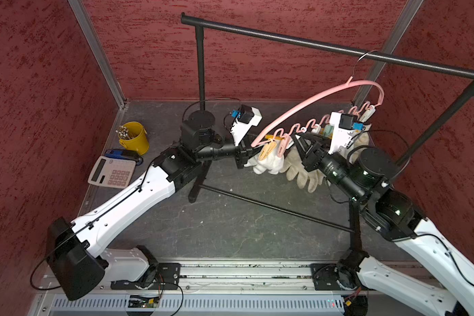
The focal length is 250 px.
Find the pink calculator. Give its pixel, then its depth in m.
(116, 169), 0.963 m
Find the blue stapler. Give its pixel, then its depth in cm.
(131, 155), 97.5 cm
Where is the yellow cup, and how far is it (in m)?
(133, 136), 0.946 m
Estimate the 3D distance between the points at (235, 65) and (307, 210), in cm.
65.8
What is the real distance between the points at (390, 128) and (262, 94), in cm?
56.7
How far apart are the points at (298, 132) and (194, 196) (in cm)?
49.3
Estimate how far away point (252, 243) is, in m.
0.822
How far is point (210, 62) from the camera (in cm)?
108.0
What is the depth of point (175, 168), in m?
0.509
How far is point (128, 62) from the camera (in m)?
1.094
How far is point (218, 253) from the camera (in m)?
0.801
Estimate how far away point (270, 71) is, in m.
1.117
